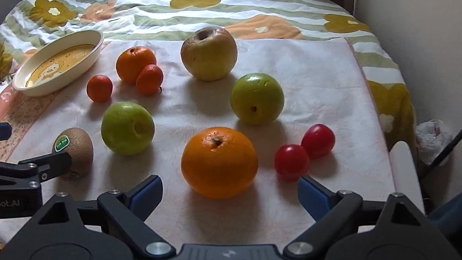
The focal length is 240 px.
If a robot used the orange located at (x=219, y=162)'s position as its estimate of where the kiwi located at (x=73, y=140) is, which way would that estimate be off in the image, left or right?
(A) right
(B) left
A
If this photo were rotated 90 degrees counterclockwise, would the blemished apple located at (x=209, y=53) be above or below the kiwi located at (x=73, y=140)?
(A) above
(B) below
A
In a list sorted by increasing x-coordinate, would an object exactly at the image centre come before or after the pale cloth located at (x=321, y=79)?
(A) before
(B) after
A
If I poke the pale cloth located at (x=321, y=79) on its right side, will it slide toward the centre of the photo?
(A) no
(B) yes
B
